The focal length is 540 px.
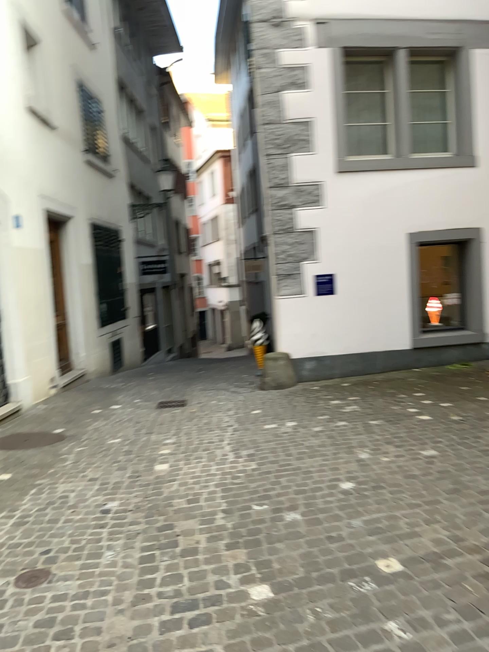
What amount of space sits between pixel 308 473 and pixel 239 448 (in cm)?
89

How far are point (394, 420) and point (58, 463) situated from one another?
9.28 ft

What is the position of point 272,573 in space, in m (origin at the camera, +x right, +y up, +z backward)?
(0.13, -1.14, -2.45)

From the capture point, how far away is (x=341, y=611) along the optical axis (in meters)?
2.12

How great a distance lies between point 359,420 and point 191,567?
262cm

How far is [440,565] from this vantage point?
236 cm

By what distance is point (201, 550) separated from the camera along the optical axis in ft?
9.00

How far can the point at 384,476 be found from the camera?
344 centimetres

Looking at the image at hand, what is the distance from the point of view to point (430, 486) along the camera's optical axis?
3209 mm

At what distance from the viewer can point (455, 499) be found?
3006 mm

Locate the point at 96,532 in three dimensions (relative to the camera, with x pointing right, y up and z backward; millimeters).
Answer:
(-823, -1198, -3057)

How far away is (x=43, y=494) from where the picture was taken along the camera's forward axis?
3.73 metres

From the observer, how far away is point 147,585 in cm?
246

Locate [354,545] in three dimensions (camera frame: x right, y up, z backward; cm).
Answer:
(53, -108, -261)

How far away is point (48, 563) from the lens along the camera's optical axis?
2.74 meters
